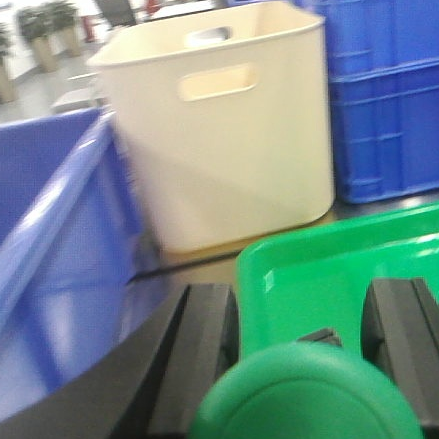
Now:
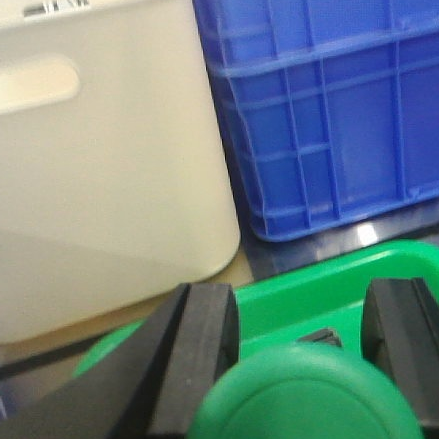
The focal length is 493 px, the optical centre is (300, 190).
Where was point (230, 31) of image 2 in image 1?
[342, 52]
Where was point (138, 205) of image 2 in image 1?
[273, 164]
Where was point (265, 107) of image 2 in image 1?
[359, 104]
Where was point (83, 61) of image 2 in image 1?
[257, 68]
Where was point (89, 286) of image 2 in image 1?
[235, 217]
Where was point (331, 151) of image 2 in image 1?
[402, 139]
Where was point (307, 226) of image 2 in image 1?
[380, 193]
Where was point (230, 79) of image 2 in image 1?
[337, 84]
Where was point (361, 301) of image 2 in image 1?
[419, 239]
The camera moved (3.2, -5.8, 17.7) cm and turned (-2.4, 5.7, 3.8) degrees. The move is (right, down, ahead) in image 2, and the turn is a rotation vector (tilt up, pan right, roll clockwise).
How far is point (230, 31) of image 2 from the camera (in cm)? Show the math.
Match in image 1: (342, 52)
Lens distortion: small
Without the rotation = (342, 52) rotated by (2.4, -5.7, -3.8) degrees = (283, 29)
Parallax in x = 283 - 230 = 53 px
Pixels from centre = 283 - 300 = -17 px
Depth = (focal length · move right - pixels from centre · move ahead) / parallax = (493 · 3.2 - (-17) · 17.7) / 53 = (1577.6 - (-300.9)) / 53 = 1878.5 / 53 = 35.4 cm
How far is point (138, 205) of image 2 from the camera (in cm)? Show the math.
Match in image 1: (273, 164)
Lens distortion: small
Without the rotation = (273, 164) rotated by (2.4, -5.7, -3.8) degrees = (221, 146)
Parallax in x = 221 - 138 = 83 px
Pixels from centre = 221 - 300 = -79 px
Depth = (focal length · move right - pixels from centre · move ahead) / parallax = (493 · 3.2 - (-79) · 17.7) / 83 = (1577.6 - (-1398.3)) / 83 = 2975.9 / 83 = 35.9 cm
